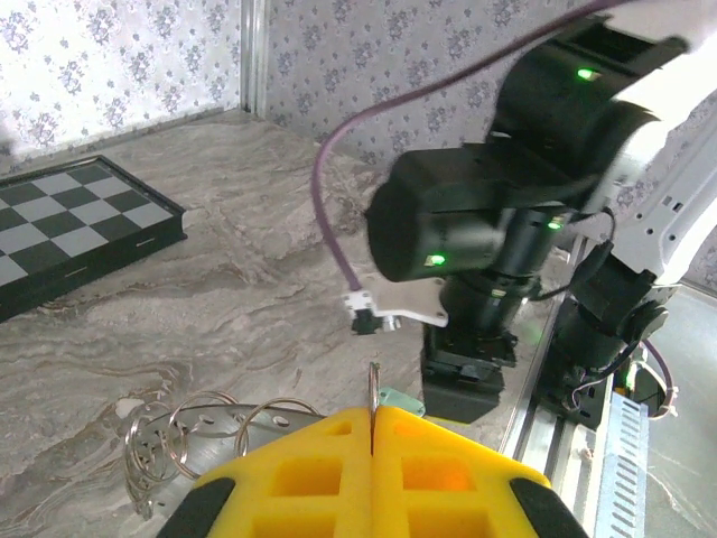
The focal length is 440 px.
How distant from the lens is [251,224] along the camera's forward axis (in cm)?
60.7

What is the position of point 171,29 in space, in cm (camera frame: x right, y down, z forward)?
(-33.1, -41.4, 75.0)

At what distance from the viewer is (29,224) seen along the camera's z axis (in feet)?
1.52

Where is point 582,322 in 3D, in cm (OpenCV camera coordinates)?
(23.5, 5.7, 47.1)

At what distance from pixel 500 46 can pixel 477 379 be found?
0.59 meters

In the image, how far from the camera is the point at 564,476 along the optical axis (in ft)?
1.30

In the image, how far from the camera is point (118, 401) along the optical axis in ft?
1.22

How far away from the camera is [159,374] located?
1.314ft

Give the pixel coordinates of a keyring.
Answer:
[191,432]

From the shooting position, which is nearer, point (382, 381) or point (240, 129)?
point (382, 381)

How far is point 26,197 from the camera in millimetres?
497

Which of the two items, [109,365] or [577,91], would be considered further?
[109,365]

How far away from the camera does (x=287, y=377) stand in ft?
1.40

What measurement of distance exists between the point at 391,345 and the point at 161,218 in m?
0.31

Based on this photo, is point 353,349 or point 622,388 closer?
point 353,349

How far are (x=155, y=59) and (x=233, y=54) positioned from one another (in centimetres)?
19.0

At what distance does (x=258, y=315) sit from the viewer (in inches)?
18.90

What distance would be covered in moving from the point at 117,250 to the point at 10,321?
0.12 metres
